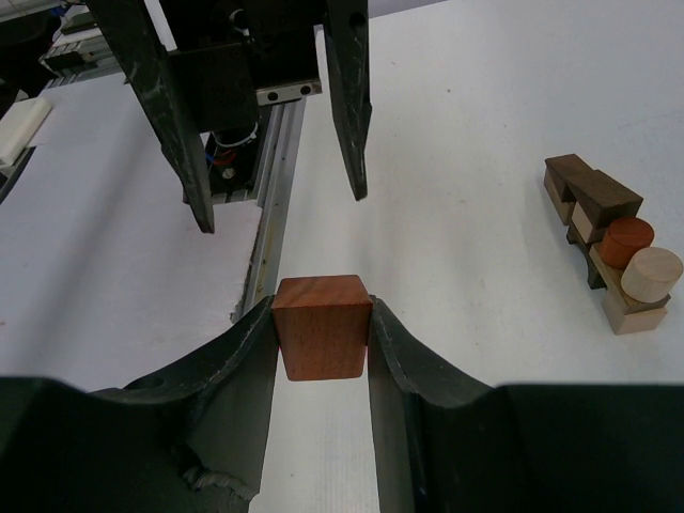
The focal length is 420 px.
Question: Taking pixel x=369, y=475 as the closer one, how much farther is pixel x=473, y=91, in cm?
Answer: 22.5 cm.

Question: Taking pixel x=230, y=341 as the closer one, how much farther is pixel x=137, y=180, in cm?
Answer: 53.3 cm.

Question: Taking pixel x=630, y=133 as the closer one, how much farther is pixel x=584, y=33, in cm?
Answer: 11.2 cm.

